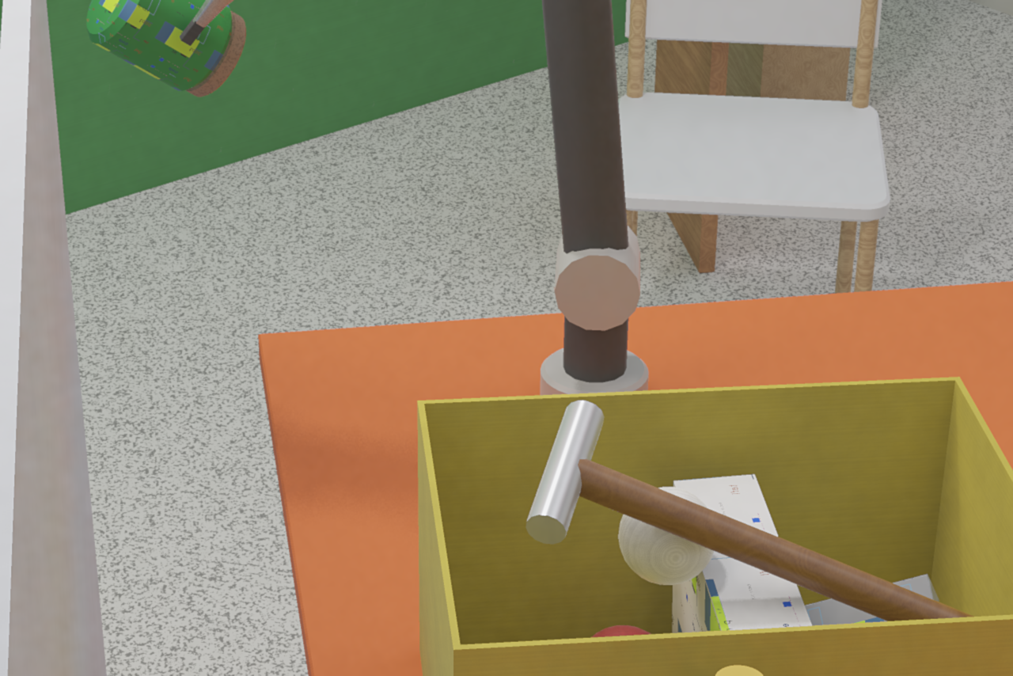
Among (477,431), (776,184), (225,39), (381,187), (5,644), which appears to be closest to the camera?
(5,644)

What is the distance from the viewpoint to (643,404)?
5.432ft

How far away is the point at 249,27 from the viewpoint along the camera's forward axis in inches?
181.72

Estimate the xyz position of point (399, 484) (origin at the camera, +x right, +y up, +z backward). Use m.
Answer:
(-0.092, -0.125, -1.951)

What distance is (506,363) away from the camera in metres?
2.138

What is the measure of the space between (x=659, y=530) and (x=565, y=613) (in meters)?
0.237

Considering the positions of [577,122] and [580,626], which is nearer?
[580,626]

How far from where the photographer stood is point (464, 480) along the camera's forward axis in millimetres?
1671

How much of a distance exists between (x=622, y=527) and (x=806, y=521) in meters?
0.230

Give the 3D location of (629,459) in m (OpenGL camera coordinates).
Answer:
(0.091, -0.089, -1.677)

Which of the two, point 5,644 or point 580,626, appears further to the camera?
point 580,626

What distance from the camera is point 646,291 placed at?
4.237 metres

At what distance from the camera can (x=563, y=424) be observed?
1.532 m

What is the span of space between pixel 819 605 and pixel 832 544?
171mm

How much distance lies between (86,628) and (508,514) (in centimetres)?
42.4

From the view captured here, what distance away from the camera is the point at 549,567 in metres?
1.716

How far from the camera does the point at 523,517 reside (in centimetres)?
169.1
